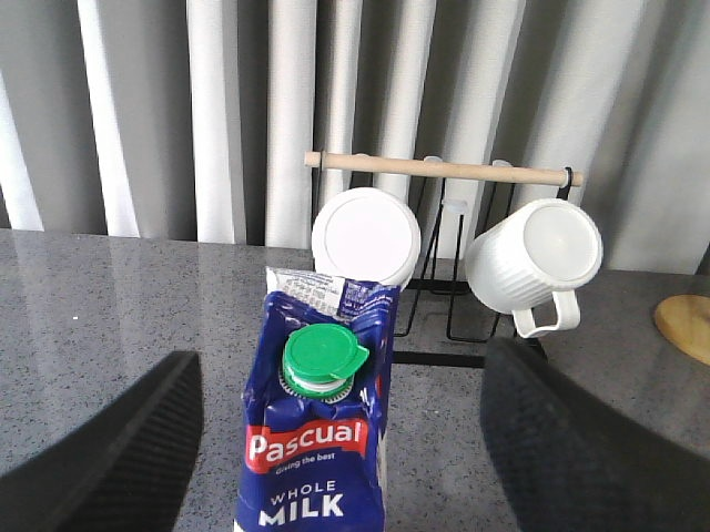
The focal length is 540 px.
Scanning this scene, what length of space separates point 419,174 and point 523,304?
0.14 metres

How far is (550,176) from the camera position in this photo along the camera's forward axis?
477 mm

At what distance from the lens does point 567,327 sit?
16.64 inches

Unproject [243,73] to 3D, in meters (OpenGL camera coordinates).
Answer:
(-0.118, 0.176, -0.573)

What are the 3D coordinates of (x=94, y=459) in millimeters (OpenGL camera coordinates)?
(-34, -29, -72)

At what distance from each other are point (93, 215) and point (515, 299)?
1.702 feet

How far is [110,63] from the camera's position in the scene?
0.55 meters

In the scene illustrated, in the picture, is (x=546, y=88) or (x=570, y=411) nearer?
(x=570, y=411)

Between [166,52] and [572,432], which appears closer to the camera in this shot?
[572,432]

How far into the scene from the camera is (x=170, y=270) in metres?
0.61

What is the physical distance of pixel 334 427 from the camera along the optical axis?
0.22 m

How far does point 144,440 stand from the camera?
0.08m

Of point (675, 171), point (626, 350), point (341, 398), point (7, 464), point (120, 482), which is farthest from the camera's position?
point (675, 171)

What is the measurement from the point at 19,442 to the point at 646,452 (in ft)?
1.46

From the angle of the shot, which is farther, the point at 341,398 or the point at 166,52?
the point at 166,52

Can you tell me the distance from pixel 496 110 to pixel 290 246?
0.29m

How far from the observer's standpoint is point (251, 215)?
663 mm

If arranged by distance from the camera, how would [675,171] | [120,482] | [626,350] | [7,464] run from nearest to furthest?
[120,482] < [7,464] < [626,350] < [675,171]

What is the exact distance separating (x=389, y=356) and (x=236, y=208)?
44.1 cm

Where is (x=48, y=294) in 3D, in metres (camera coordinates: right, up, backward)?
(-0.310, -0.053, -0.553)

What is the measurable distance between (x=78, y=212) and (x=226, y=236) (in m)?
0.18

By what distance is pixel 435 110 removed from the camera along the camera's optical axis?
59.7cm

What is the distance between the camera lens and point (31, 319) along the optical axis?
1.695 ft
